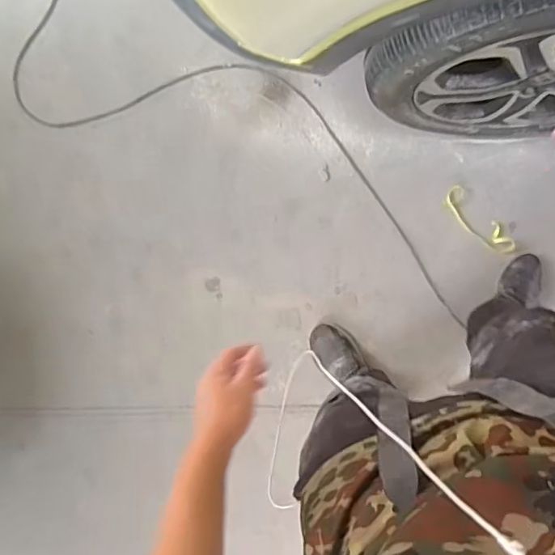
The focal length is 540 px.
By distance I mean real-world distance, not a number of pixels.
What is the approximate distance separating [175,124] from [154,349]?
1.864 ft

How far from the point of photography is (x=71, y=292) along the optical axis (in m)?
1.39

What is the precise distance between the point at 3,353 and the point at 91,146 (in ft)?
1.92

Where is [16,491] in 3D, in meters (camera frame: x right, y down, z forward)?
(-0.701, 0.575, 1.452)

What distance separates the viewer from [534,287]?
1.22m

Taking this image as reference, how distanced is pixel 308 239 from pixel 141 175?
460 millimetres

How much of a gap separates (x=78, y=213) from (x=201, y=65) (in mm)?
494

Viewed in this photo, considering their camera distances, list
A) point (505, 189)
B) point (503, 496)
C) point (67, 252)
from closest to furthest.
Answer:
point (503, 496), point (505, 189), point (67, 252)

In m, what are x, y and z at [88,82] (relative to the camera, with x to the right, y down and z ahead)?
(-0.500, -0.517, 1.430)

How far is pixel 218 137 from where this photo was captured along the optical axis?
1349 mm

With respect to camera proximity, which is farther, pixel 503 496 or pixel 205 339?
pixel 205 339

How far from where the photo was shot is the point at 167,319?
1359 mm

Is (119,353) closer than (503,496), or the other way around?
(503,496)

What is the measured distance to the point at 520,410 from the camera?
0.48m

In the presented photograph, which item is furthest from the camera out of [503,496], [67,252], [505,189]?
[67,252]

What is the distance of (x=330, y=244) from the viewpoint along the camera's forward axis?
4.374 feet

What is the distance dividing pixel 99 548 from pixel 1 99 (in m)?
1.20

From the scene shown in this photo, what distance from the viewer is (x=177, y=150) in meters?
1.37

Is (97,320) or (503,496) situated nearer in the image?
(503,496)

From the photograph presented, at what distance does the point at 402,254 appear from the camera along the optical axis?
1305 millimetres

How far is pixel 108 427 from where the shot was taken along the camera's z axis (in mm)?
1376

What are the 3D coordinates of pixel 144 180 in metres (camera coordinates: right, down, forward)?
(-0.341, -0.250, 1.386)

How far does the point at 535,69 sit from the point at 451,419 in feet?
2.20
